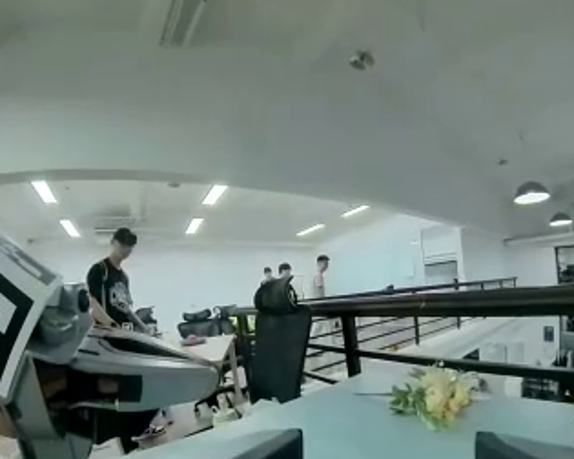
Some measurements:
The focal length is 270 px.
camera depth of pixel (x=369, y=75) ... 2.98 meters
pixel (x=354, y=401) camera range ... 0.60 meters
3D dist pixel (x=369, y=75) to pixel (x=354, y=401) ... 3.31 meters
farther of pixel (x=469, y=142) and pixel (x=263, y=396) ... pixel (x=469, y=142)
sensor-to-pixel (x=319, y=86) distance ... 3.05 meters
